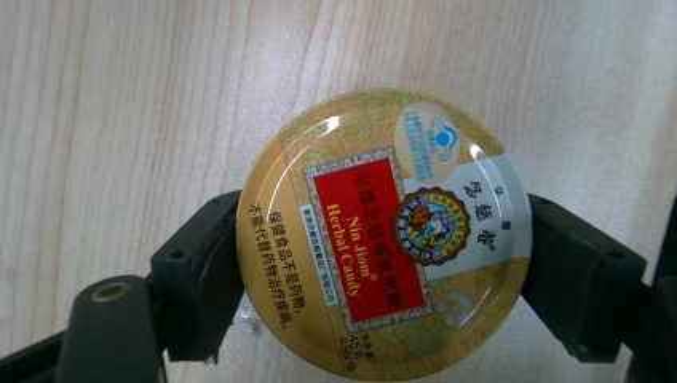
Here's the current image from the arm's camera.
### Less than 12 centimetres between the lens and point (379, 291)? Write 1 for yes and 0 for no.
1

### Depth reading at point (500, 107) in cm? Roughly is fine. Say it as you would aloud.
ten centimetres

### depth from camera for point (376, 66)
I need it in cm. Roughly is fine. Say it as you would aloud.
ten centimetres

